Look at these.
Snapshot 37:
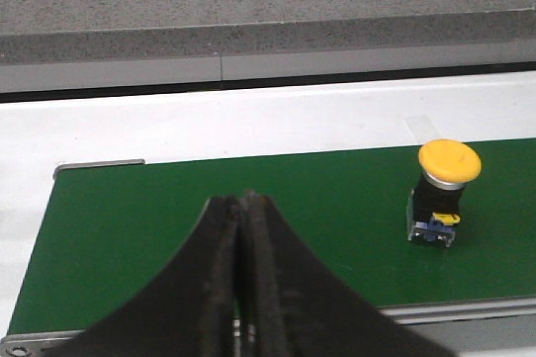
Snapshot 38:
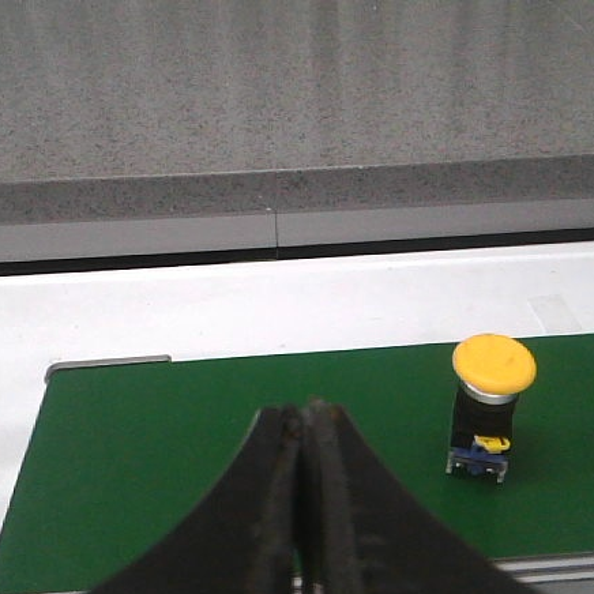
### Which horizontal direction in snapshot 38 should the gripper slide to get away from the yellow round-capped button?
left

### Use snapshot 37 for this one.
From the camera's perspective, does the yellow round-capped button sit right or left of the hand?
right

